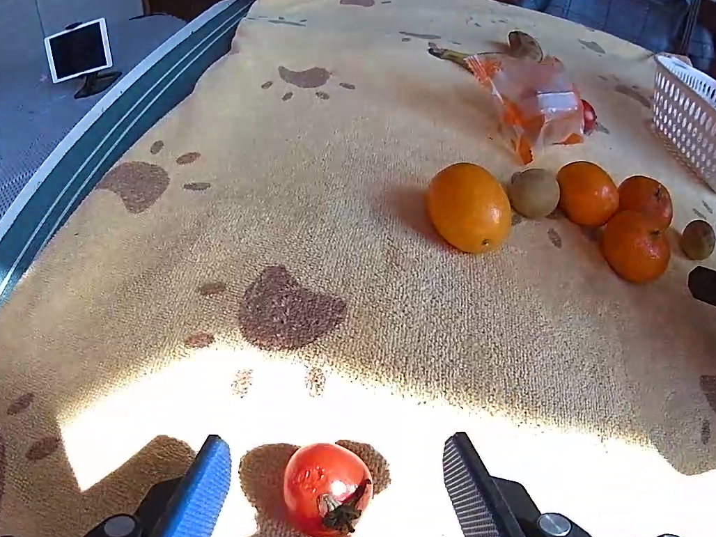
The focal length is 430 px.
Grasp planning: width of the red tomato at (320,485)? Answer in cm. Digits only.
2.5
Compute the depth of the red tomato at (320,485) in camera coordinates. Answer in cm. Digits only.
11.1
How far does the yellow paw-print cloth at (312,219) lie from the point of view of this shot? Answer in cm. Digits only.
20.2
